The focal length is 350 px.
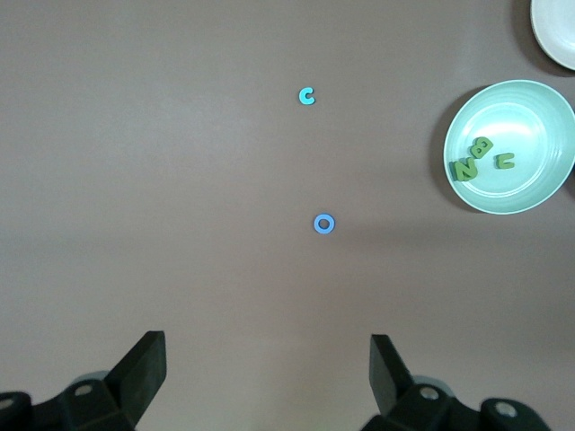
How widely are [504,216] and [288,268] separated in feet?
1.193

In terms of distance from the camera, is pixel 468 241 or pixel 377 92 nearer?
pixel 377 92

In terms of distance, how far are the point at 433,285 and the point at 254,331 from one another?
0.321m

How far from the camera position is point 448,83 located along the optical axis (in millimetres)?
524

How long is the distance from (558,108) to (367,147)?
279 mm

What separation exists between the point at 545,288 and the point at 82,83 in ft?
2.727

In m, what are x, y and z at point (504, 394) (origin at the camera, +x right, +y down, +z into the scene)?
(0.392, 0.321, 0.632)

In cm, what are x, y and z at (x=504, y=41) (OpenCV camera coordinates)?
(31.6, -26.2, 50.9)

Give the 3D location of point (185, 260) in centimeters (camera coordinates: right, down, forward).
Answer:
(-18.0, 7.1, 59.7)

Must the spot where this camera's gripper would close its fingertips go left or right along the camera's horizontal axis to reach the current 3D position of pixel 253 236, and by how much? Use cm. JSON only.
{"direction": "left", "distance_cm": 5.1}

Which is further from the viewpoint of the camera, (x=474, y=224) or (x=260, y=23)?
(x=474, y=224)

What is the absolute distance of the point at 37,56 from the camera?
533 mm

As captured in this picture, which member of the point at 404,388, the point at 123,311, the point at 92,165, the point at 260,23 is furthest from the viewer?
the point at 123,311

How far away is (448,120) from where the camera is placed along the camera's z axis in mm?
535

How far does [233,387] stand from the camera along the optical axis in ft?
2.119

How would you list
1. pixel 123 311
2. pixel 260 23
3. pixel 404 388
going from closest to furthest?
pixel 404 388 < pixel 260 23 < pixel 123 311

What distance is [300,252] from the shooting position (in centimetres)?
58.7

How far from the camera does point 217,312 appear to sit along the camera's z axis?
0.615 m

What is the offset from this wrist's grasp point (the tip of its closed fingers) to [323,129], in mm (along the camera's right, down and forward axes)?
(63, -202, 380)

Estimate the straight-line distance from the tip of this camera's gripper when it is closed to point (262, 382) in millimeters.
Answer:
536

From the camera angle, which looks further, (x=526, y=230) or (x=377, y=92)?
(x=526, y=230)

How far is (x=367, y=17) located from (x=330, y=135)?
0.177 metres

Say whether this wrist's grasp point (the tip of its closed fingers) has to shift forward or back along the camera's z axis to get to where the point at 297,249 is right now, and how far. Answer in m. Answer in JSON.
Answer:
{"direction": "forward", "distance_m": 0.422}

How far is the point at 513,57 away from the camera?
1.684 ft

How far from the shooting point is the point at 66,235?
0.593 metres

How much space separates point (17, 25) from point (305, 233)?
54.3 cm

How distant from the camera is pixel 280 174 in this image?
1.841ft
